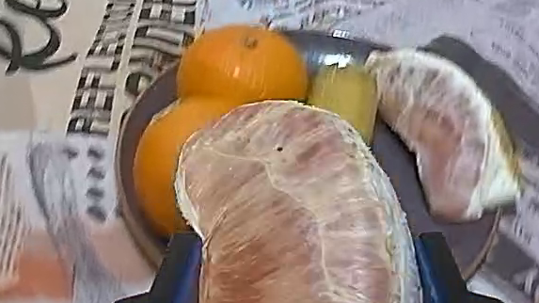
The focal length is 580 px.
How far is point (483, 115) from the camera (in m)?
0.29
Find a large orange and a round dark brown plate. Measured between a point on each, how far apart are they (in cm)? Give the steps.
Large orange: pixel (229, 62), depth: about 27.6 cm
Round dark brown plate: pixel (469, 241), depth: about 26.1 cm
Offset in the image plane: about 14.2 cm
Depth offset = 27.6 - 26.1 = 1.5 cm
Distance = sqrt(offset in the image plane^2 + depth offset^2) = sqrt(14.2^2 + 1.5^2) = 14.3 cm
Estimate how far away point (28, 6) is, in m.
0.41
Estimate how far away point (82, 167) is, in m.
0.27
